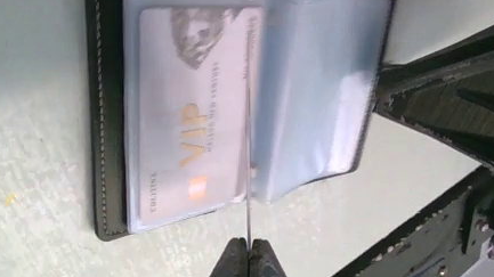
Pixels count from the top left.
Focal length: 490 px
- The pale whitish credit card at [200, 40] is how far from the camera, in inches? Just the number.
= 7.2
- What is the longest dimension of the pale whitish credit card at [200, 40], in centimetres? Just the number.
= 8.7
